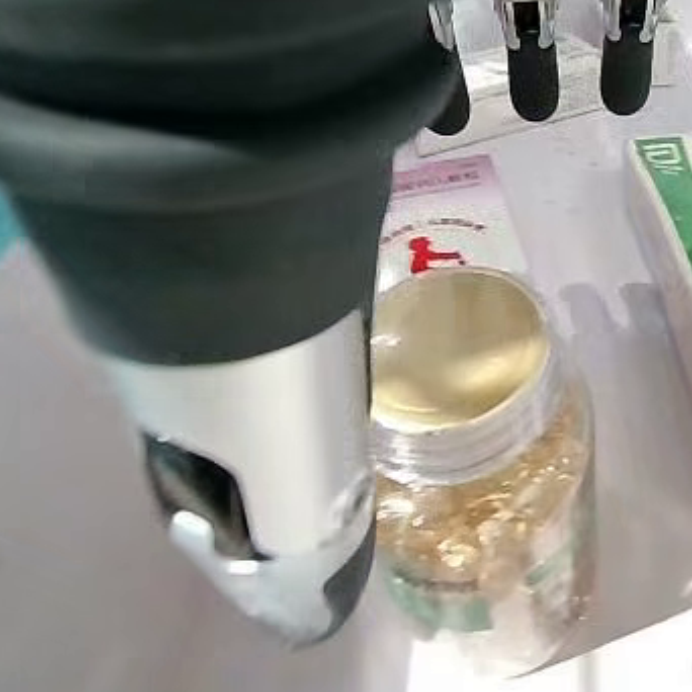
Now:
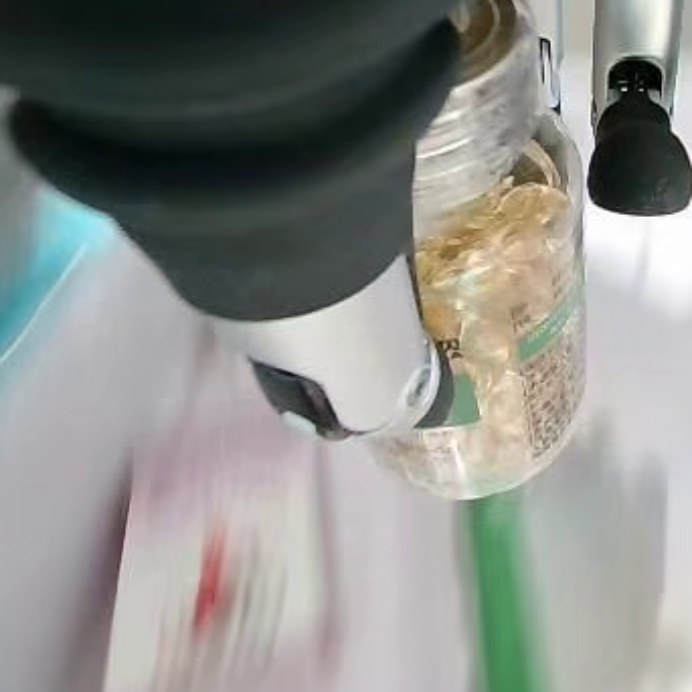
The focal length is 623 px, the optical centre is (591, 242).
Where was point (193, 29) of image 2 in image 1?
on the gripper
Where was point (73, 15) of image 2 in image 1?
on the gripper
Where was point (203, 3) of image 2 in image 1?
on the gripper
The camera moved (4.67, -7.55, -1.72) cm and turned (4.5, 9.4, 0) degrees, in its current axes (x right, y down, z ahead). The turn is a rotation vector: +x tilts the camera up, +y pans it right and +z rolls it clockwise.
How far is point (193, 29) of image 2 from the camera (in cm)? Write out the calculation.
Match in image 1: it moves with the camera, so can't triangulate
Estimated depth ≈ 3.9 cm
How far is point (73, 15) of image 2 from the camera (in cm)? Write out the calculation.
Match in image 1: it moves with the camera, so can't triangulate
Estimated depth ≈ 3.9 cm
